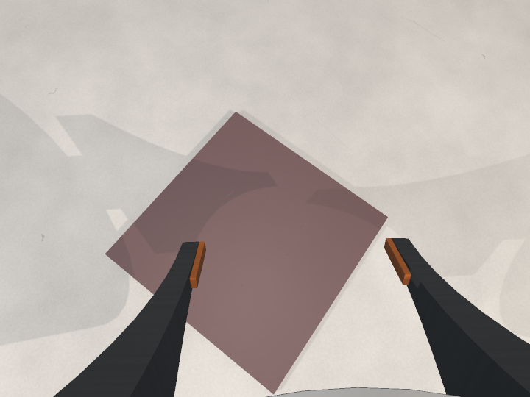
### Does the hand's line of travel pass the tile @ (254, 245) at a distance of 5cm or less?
Yes.

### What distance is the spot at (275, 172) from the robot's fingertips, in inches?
roughly 2.1in

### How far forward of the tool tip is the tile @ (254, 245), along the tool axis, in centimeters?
2.5cm ahead.

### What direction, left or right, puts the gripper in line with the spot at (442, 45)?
For the spot at (442, 45), it's right.

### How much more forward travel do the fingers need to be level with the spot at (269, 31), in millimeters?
Approx. 121mm.

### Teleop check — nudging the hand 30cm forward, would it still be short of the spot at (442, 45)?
No.

